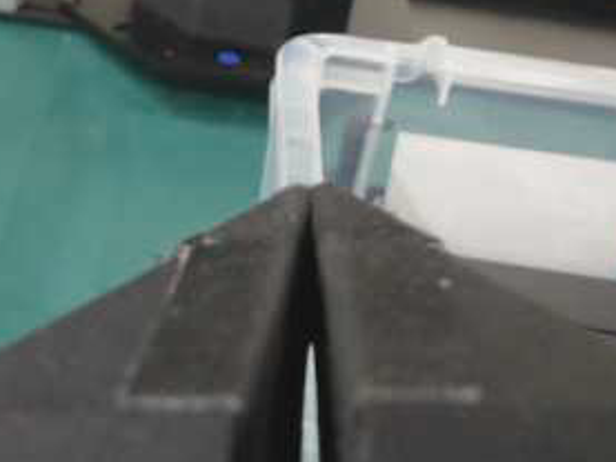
From the lens, point (54, 41) is about 30.6 inches away.
Ranking point (336, 9) and point (352, 116) by depth, the farther comes out as point (336, 9).
Judging by eye, point (232, 105) is 29.5 inches from the camera.
From the lens, point (441, 207) is about 20.4 inches away.
Point (356, 294) appears at a camera distance of 4.6 inches.
Measured from the camera, point (23, 34) is 30.6 inches away.
